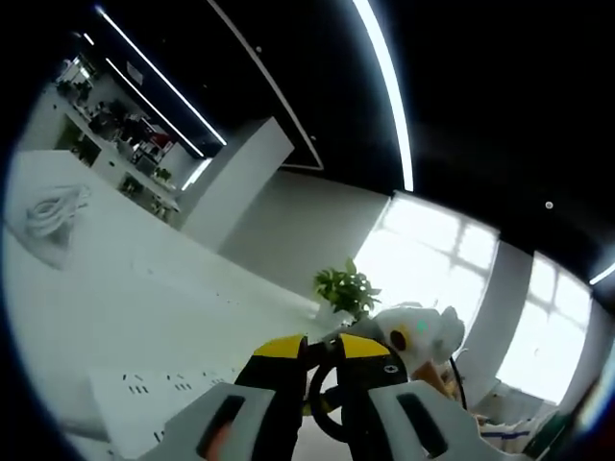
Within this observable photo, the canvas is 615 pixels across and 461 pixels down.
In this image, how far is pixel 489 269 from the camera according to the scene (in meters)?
1.893

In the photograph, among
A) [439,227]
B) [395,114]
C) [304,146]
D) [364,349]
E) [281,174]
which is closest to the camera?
[364,349]

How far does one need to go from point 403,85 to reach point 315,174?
2182mm

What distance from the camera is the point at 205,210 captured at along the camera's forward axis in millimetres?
2267

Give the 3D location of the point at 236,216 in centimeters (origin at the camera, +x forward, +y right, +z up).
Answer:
(266.7, -111.6, 35.6)

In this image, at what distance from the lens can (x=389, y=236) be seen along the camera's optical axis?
101.77 inches

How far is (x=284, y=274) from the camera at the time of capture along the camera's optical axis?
274.6 centimetres

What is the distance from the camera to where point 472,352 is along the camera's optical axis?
1562mm

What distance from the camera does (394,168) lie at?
8.136 feet

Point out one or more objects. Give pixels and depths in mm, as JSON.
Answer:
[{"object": "green potted plant", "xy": [344, 288], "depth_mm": 968}]

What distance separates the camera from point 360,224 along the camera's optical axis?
8.936ft

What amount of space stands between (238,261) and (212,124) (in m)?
2.761

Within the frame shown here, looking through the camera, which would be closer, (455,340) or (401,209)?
(455,340)

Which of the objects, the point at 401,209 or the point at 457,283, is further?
the point at 401,209

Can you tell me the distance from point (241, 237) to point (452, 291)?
323.1 centimetres

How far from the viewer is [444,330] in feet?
0.524

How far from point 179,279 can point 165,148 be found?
4.782 m

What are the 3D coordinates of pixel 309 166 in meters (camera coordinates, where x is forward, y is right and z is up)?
(3.322, -0.124, 1.292)
